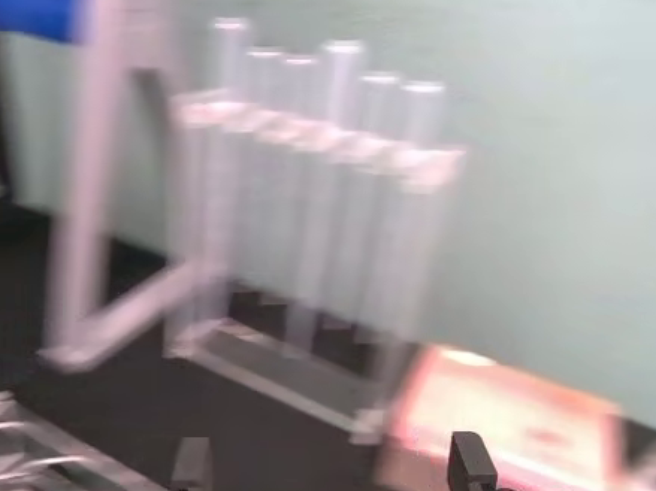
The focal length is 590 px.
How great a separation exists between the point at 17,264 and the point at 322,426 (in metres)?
0.319

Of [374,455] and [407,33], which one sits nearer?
[374,455]

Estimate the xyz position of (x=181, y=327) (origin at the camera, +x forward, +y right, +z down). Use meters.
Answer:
(0.414, -0.105, 0.059)

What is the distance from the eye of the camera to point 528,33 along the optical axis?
2.030ft

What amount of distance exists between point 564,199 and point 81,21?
531 millimetres

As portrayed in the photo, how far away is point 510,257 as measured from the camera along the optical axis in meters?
0.734

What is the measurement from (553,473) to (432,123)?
47.9 centimetres

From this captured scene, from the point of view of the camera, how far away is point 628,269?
0.679 metres

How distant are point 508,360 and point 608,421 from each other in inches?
17.96

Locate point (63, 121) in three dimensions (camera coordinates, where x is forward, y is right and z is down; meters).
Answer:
(0.905, -0.416, -0.196)

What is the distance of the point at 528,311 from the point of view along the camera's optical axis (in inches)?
29.63

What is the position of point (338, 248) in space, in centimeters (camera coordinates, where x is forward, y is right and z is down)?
(80.5, 1.3, 0.5)

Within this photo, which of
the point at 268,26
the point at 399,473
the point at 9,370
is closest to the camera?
the point at 399,473

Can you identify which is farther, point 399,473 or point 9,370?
point 9,370

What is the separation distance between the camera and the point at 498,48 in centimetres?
63.6

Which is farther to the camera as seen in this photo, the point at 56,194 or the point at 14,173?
the point at 56,194

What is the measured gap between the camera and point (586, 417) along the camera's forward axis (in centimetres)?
34.3

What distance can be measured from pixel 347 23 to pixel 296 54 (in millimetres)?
75

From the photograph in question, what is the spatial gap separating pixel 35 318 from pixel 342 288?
1.496 ft

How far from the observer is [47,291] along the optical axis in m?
0.482

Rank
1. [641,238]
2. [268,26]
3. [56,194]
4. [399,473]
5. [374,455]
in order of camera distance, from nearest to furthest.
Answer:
[399,473] → [374,455] → [641,238] → [268,26] → [56,194]

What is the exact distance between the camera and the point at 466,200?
0.723m

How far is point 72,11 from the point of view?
34.6cm
